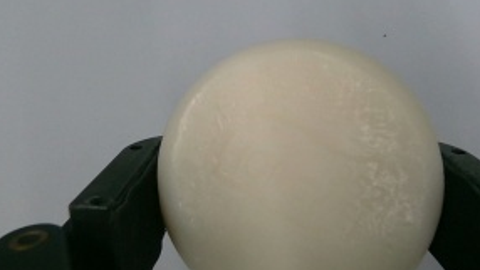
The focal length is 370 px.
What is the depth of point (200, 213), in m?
0.065
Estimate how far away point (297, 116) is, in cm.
6.6
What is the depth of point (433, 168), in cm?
6.7
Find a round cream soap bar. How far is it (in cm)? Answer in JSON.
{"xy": [301, 166], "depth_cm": 6.4}
